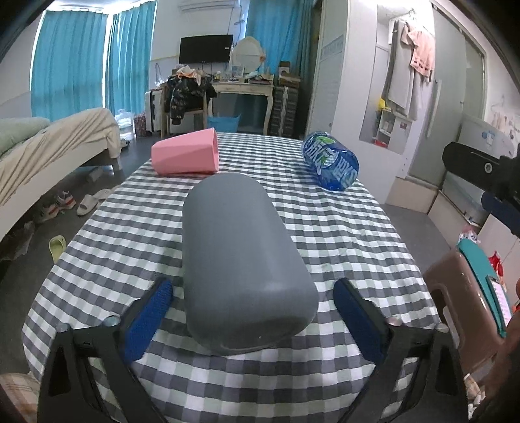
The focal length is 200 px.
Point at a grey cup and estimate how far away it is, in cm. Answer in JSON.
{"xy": [242, 260], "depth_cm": 8.3}
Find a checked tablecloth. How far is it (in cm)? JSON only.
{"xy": [357, 234], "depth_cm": 20.3}
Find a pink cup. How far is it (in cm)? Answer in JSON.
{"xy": [186, 155], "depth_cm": 24.9}
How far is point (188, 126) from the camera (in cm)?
223.2
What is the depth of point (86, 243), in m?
0.15
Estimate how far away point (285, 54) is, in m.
1.83
